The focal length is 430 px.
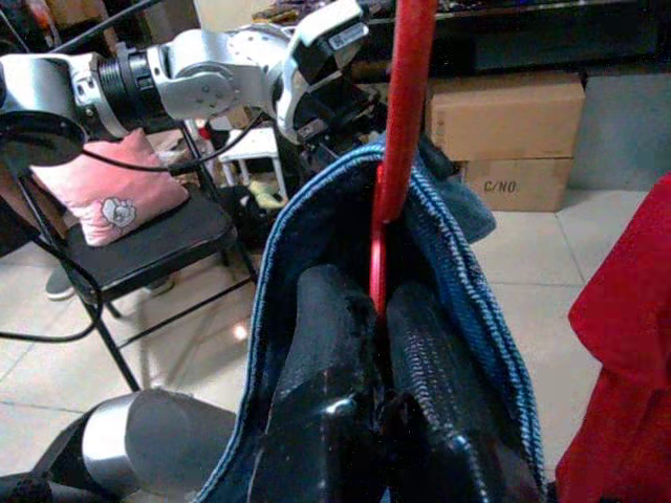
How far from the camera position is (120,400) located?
0.343m

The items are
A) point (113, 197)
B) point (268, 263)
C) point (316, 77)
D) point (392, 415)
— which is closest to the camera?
point (392, 415)

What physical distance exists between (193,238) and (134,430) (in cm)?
70.4

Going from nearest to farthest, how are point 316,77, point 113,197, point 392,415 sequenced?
point 392,415
point 316,77
point 113,197

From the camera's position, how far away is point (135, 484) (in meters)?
0.310

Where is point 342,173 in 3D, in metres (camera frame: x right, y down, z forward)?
(0.002, -0.016, 0.095)

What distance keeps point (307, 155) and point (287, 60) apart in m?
0.066

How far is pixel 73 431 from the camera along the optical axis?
33.7 centimetres

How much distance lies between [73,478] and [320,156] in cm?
29.6

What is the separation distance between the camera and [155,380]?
111.8 cm

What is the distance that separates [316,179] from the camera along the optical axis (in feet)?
0.318

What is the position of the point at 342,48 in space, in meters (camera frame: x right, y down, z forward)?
(0.004, -0.122, 0.260)

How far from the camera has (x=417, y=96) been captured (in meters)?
0.066

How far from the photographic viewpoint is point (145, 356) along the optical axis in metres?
1.186

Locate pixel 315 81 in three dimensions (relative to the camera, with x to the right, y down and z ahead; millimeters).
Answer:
(-13, -109, 279)

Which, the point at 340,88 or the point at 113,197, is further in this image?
the point at 113,197

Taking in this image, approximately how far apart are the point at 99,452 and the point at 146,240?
76.3 cm

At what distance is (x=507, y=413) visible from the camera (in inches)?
2.56

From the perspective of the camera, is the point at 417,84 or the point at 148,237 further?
the point at 148,237

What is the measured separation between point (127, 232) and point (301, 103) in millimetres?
879

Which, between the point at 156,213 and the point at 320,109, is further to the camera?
the point at 156,213

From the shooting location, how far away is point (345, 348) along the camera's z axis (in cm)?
6.3

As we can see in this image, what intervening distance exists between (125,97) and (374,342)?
12.59 inches
